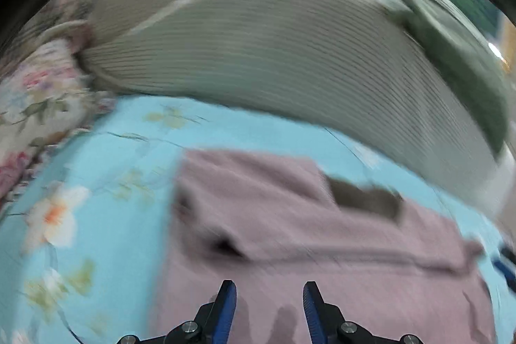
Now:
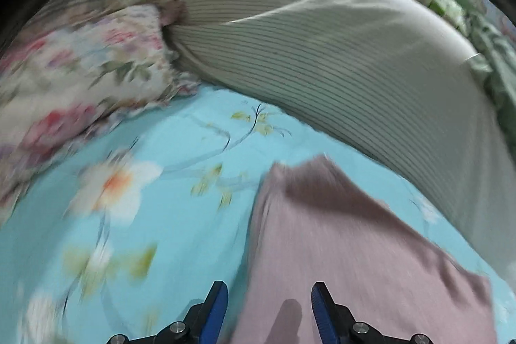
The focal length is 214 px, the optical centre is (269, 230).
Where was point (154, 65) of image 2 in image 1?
[69, 95]
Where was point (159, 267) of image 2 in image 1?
[99, 277]
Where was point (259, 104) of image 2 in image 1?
[172, 100]
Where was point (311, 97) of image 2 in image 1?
[222, 79]
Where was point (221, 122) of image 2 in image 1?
[137, 129]
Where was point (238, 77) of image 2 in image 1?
[149, 80]
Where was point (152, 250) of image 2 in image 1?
[92, 264]
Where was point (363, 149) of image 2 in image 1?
[285, 114]
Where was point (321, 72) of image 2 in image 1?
[227, 53]
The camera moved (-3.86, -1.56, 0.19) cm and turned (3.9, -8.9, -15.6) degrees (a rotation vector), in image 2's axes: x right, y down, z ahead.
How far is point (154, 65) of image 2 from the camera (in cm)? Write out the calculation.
Same point in image 1: (69, 95)
Lens distortion: too large to triangulate
Depth: about 23.1 cm
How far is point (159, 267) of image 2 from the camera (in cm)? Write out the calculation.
Same point in image 1: (99, 277)
Lens distortion: too large to triangulate
Depth: about 14.5 cm
